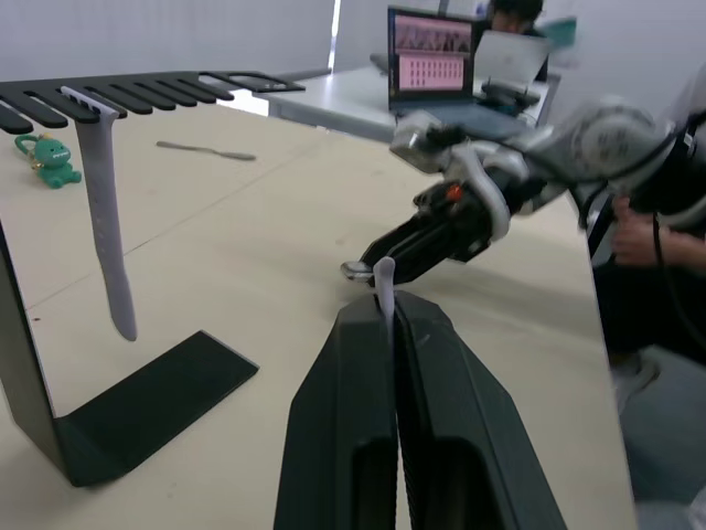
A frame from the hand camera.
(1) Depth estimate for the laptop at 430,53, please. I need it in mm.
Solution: 1121
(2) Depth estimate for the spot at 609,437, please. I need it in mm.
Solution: 271
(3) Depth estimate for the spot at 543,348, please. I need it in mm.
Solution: 337
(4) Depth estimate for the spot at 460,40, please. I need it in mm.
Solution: 1173
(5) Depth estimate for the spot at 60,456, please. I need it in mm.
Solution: 184
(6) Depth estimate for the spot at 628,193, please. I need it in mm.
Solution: 344
